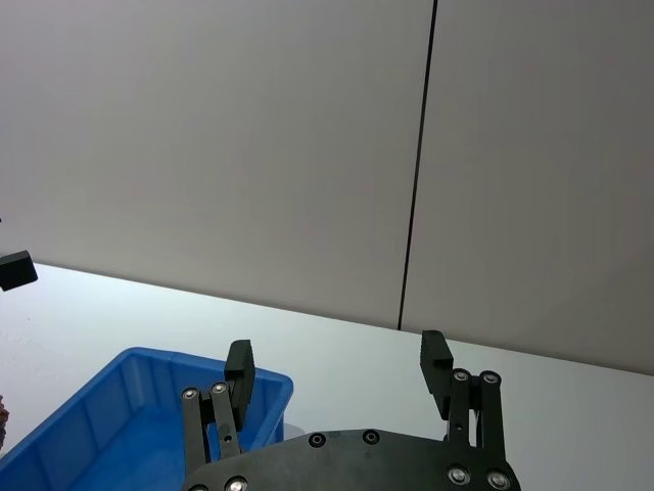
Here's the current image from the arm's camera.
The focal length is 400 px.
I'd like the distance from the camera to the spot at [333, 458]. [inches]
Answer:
4.3 in
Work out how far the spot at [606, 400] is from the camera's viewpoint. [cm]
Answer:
44.9 cm
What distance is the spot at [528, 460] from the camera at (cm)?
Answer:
37.4 cm
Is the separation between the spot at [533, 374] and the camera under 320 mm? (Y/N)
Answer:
N
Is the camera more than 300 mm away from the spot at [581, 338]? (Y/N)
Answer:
Y
